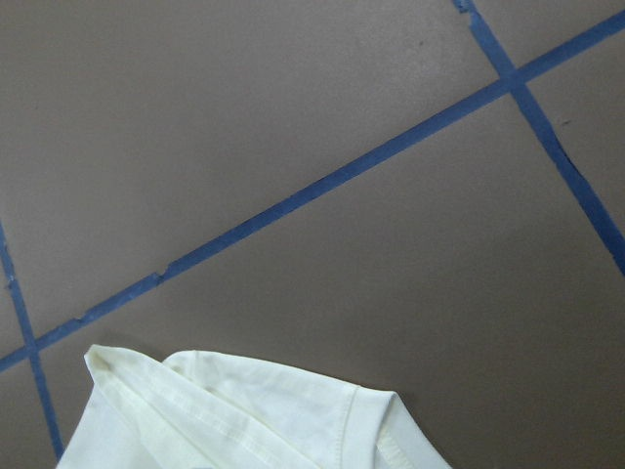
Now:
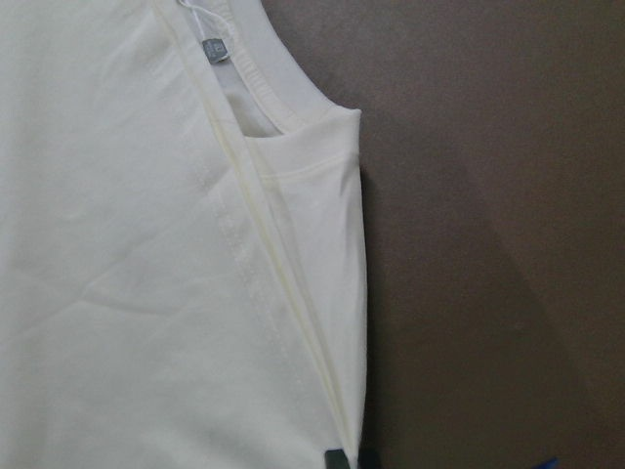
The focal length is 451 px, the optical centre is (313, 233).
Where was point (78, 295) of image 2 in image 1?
out of view
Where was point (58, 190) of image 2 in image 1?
out of view
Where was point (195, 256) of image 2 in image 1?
out of view
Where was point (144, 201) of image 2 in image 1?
out of view
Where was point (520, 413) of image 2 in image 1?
out of view
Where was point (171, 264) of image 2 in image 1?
out of view
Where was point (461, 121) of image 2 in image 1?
out of view
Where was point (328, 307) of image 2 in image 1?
out of view
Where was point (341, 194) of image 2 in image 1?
out of view
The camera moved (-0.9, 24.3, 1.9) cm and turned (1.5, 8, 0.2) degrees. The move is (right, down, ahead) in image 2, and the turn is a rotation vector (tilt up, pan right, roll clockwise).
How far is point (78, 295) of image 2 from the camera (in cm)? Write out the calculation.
Match in image 1: out of view, so can't triangulate
Depth by eye ≈ 24.3 cm
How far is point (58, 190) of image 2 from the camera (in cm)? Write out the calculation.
Match in image 1: out of view, so can't triangulate
Depth by eye ≈ 25.6 cm
